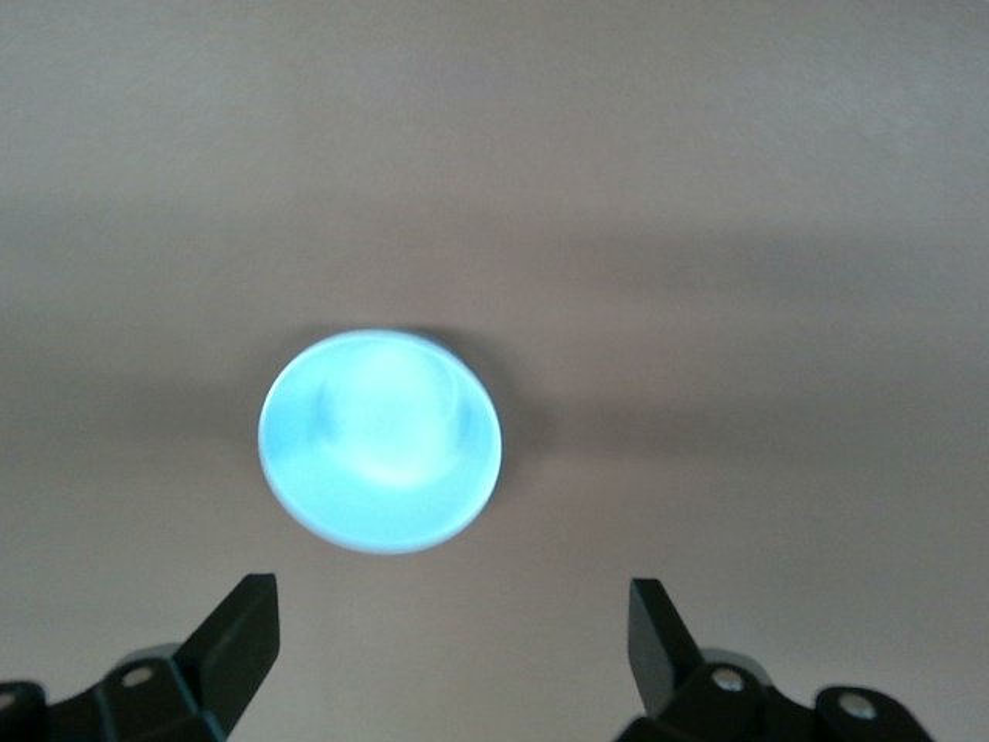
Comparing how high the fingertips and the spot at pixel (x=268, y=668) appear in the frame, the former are higher.
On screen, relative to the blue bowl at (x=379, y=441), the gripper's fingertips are lower.
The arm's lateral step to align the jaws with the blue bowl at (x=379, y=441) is 5.5 centimetres to the left.
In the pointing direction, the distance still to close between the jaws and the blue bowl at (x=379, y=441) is 17.6 centimetres.
